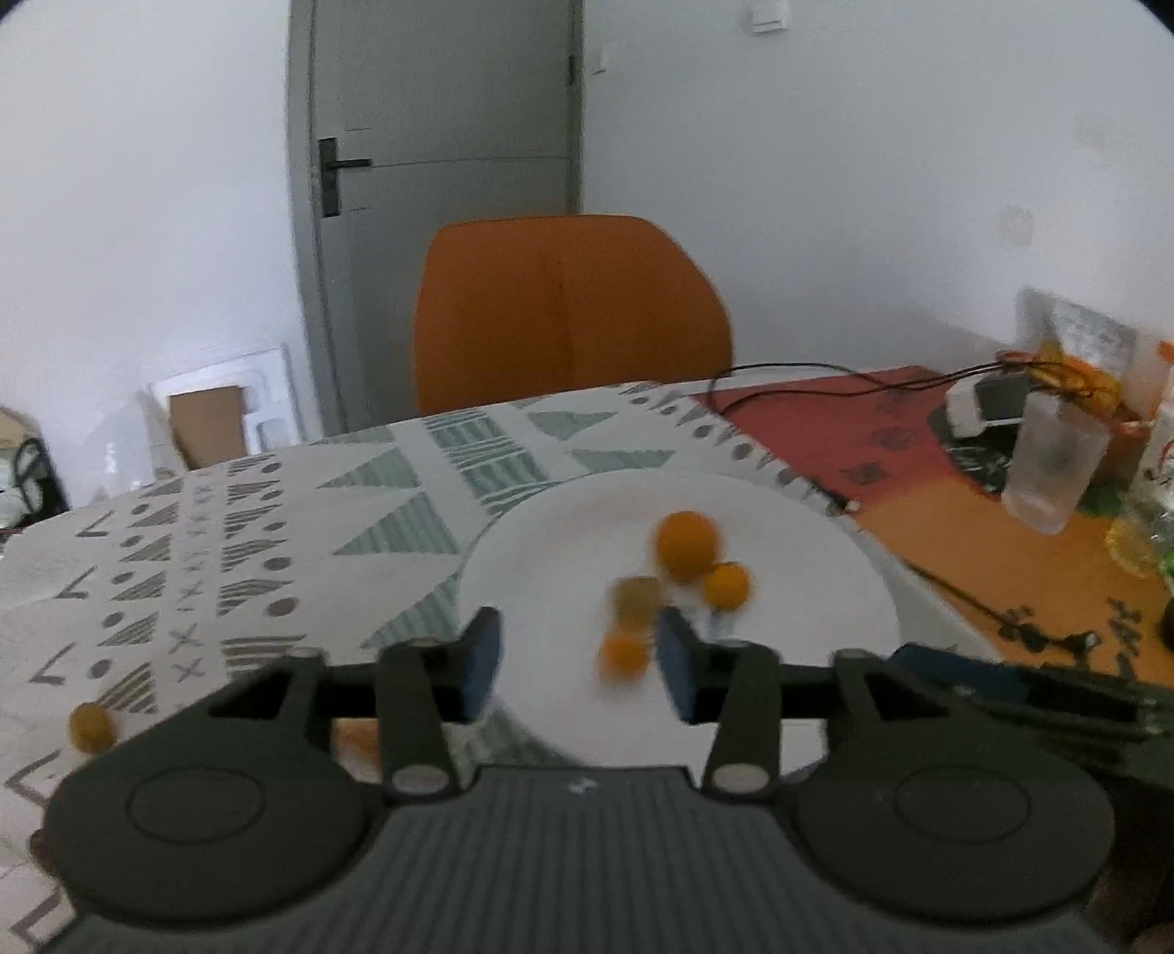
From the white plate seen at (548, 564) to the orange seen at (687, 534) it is 7cm.
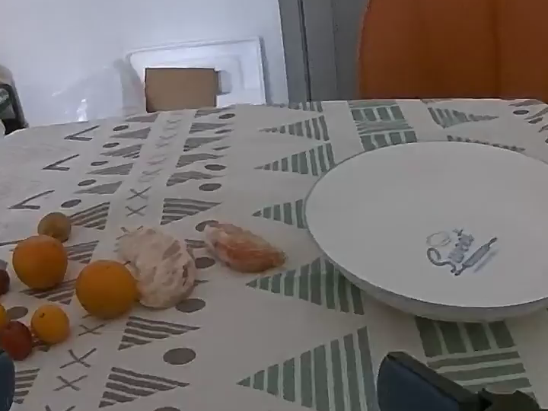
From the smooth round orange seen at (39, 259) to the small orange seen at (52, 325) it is 6cm.
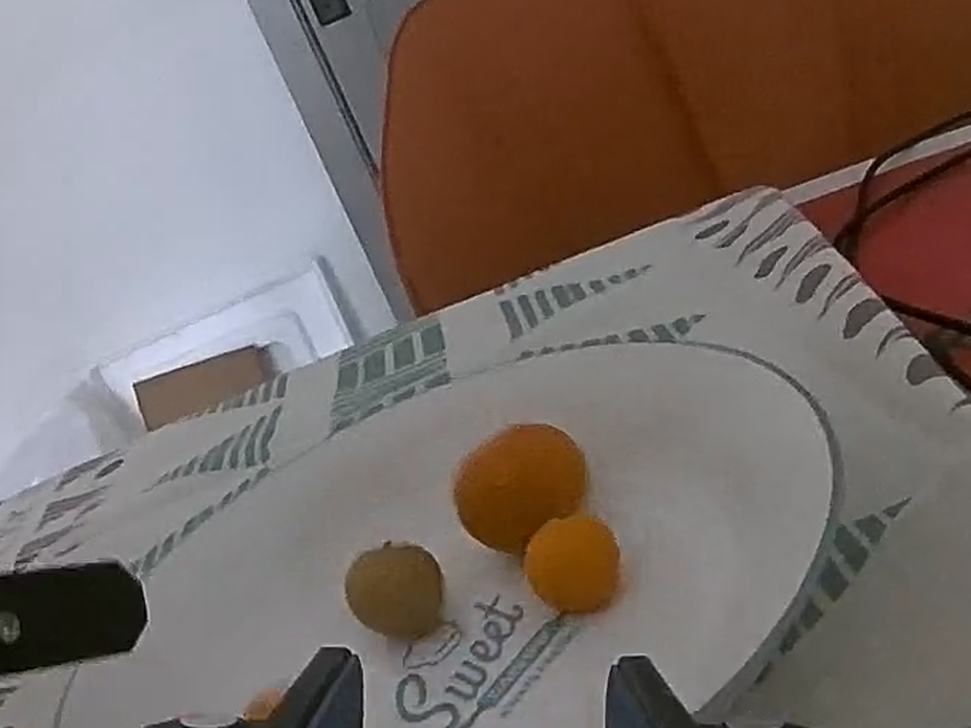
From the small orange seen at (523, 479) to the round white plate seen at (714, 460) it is 5cm.
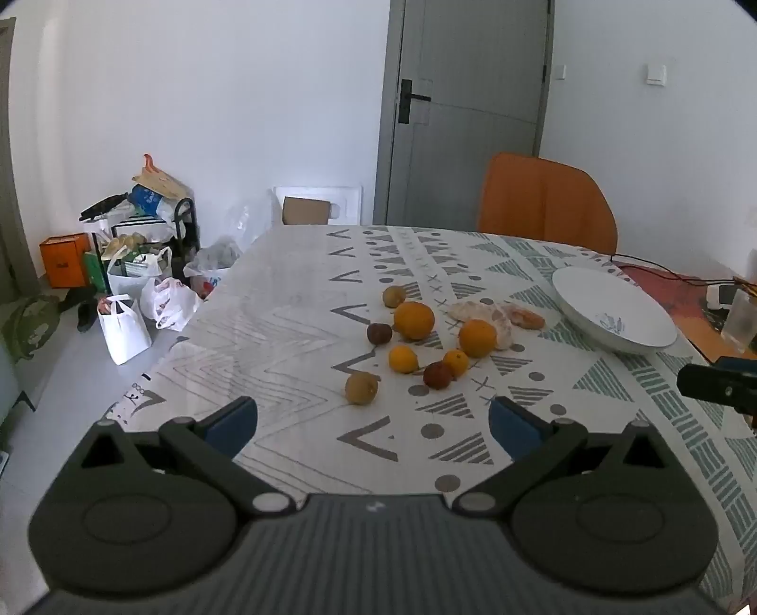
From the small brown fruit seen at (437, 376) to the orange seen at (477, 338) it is 7cm.
